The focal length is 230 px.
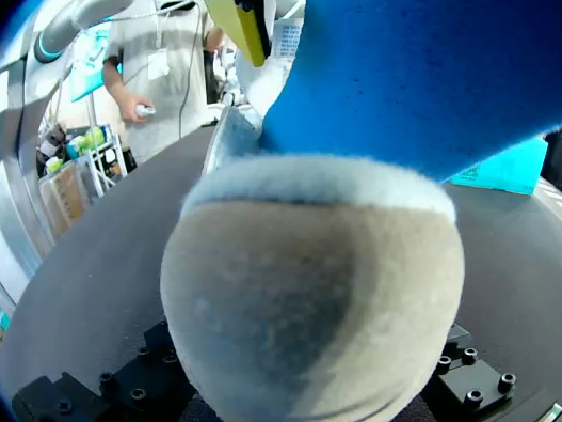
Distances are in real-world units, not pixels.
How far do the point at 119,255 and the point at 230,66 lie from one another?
3.05m

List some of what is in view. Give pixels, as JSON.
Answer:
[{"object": "insole", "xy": [431, 62]}]

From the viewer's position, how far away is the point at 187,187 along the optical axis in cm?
31.9

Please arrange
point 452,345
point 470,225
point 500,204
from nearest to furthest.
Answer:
point 452,345
point 470,225
point 500,204

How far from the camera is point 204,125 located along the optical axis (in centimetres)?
81.6

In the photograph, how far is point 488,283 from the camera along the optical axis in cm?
12.8

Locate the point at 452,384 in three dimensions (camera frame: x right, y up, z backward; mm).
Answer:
(52, -54, -38)

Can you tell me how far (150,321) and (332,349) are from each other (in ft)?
0.51

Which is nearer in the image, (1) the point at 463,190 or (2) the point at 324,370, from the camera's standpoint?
(2) the point at 324,370

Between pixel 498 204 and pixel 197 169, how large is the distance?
0.53 meters

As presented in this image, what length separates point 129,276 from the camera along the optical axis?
17.0 cm

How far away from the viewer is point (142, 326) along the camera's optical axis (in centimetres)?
12.7

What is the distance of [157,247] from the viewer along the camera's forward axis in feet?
0.67

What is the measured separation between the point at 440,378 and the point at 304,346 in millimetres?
54

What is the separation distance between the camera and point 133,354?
10.6 cm

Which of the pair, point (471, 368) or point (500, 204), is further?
point (500, 204)

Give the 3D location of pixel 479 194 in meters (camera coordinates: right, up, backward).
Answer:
(0.329, 0.036, -0.268)

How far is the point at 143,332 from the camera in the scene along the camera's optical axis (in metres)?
0.12
